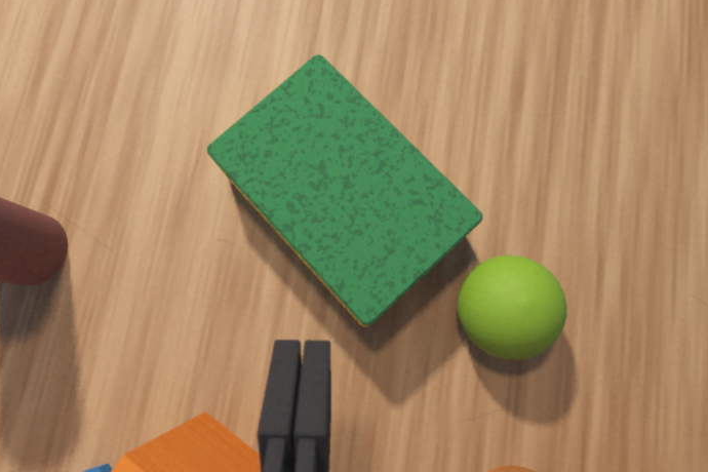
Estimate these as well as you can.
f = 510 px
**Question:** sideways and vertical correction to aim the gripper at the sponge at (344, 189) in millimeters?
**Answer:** right by 10 mm, then up by 18 mm

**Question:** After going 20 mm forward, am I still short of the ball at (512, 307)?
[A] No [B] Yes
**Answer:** [B]

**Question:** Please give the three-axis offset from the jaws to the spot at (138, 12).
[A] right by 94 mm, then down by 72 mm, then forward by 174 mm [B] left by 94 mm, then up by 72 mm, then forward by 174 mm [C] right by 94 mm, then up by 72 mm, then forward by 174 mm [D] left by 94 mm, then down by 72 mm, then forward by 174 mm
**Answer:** [B]

